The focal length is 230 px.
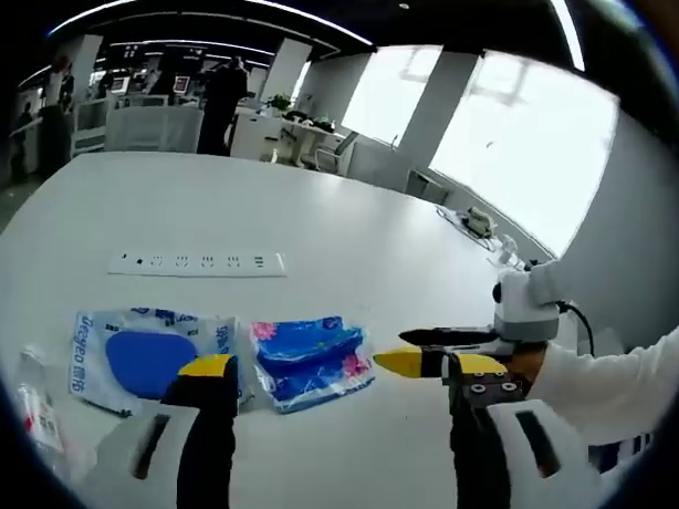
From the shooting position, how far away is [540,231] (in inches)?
58.57

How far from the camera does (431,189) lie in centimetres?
204.0

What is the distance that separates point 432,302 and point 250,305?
1.145ft

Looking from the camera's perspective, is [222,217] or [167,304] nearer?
[167,304]

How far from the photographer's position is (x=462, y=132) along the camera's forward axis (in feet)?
6.797

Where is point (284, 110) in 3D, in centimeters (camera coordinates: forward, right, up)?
(290.0, -81.1, 211.5)

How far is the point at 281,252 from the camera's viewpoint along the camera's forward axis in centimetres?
40.1

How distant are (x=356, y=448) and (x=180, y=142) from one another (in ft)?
3.345

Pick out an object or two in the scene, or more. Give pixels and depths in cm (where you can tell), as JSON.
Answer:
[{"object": "built-in socket strip", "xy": [197, 262], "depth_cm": 30.3}, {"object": "blue insert", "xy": [144, 356]}, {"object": "blue patterned packet", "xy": [310, 359], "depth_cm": 23.0}, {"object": "broad white table", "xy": [347, 246], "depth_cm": 50.7}, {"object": "white tabletop", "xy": [425, 267], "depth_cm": 56.7}]

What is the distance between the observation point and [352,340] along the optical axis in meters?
0.260

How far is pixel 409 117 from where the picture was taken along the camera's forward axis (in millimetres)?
2718

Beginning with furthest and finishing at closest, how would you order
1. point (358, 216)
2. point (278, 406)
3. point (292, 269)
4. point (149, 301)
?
point (358, 216) → point (292, 269) → point (149, 301) → point (278, 406)

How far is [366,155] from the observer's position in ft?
4.192

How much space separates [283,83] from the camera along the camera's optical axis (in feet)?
13.976

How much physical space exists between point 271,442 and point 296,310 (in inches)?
7.15

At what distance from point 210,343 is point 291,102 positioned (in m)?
3.654

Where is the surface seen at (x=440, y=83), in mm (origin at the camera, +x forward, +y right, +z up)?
(2156, 1263, 2152)

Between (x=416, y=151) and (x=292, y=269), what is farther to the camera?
(x=416, y=151)
